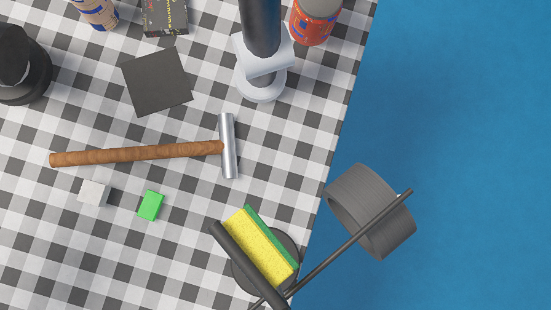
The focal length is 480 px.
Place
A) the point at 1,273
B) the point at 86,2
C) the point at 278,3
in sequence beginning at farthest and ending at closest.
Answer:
the point at 1,273 > the point at 86,2 > the point at 278,3

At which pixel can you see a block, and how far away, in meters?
(150, 205), 0.797 meters

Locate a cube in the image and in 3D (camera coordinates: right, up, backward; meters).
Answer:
(94, 193), at (-0.290, -0.062, -0.775)

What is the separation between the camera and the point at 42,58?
0.80m

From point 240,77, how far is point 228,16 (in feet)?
0.42

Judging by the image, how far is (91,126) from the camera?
823mm

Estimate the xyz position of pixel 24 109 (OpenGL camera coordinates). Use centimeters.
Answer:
(-42.5, 7.7, -82.0)

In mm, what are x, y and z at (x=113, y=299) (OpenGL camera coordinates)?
(-265, -237, -792)

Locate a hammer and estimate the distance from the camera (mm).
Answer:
(162, 151), 800 mm

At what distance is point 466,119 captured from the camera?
180.0cm

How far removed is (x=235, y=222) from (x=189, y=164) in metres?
0.44

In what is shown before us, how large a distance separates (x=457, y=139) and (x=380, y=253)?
143.2cm

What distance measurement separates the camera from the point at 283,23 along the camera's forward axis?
680mm

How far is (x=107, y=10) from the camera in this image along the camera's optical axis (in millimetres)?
786

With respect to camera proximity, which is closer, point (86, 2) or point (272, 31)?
point (272, 31)

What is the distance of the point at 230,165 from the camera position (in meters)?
0.80

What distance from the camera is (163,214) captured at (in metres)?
0.81

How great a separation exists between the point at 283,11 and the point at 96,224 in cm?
48.9

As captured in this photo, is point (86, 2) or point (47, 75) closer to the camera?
point (86, 2)

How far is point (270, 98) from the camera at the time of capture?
0.82 metres
